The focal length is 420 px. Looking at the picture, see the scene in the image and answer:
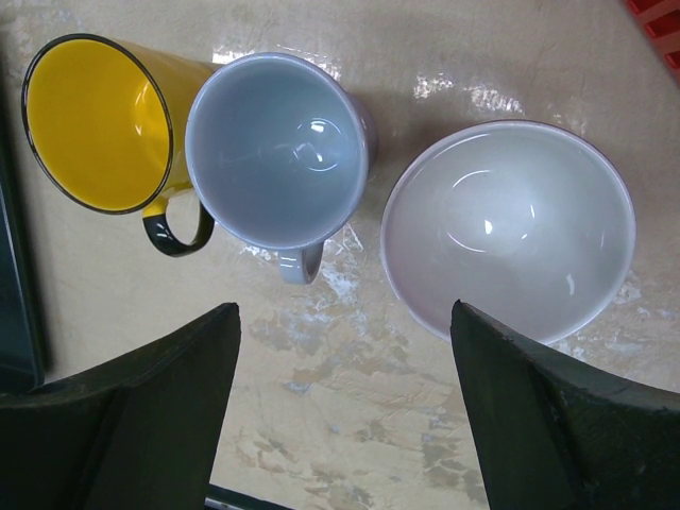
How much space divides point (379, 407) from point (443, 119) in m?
0.22

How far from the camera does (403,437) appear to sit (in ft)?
1.11

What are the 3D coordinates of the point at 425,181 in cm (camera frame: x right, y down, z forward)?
(3.8, -4.0, 20.6)

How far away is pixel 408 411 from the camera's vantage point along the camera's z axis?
32.9cm

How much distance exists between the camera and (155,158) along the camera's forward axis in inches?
11.58

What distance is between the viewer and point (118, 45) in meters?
0.19

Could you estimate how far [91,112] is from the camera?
0.812 ft

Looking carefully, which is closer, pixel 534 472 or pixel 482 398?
pixel 534 472

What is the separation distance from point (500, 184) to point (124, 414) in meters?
0.23

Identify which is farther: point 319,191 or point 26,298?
point 26,298

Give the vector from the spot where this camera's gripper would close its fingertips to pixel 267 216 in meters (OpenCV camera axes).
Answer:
(-0.040, -0.041, 0.064)

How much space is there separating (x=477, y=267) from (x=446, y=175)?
0.194 feet

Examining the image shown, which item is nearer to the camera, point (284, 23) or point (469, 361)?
point (469, 361)

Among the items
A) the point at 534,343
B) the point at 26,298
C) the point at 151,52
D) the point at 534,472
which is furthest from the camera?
the point at 26,298

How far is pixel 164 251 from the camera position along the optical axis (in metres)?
0.24

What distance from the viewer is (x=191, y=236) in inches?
12.50

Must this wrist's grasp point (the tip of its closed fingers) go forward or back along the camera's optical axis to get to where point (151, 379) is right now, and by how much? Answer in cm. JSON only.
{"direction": "back", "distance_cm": 6.6}

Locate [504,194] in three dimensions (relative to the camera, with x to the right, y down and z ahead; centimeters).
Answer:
(9.4, -4.0, 25.1)

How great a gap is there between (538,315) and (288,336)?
187mm

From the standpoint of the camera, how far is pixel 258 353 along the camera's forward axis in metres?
0.34

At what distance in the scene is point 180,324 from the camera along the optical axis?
1.142ft

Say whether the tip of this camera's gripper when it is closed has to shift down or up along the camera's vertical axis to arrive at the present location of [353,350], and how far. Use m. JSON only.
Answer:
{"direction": "down", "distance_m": 0.050}

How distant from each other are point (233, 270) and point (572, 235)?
0.23 meters

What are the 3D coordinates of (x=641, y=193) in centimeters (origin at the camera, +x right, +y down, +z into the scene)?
(17.2, -4.0, 24.3)

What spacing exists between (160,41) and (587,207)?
0.28 m

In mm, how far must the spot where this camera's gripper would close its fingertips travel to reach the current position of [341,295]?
158

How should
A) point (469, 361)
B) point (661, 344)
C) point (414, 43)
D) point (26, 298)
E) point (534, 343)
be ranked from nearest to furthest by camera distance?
point (534, 343)
point (469, 361)
point (414, 43)
point (661, 344)
point (26, 298)
